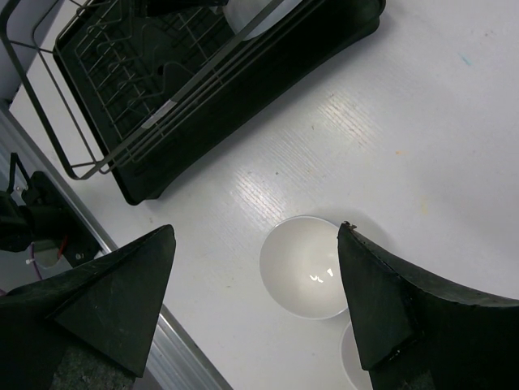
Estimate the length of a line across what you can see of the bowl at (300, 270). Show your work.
Real size ≈ 11.6 cm
Opposite edges: (295, 216), (307, 317)
Apparent size = √((307 − 295)² + (317 − 216)²) = 102 px
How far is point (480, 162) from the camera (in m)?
0.347
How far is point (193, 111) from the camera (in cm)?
40.8
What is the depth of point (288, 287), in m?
0.401
